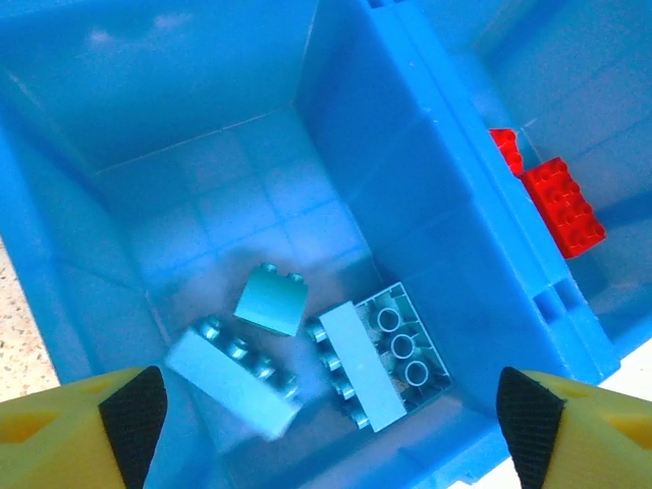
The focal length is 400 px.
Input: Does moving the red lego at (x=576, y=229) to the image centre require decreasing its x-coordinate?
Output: Yes
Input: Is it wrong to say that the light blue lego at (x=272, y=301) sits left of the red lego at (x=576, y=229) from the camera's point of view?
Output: No
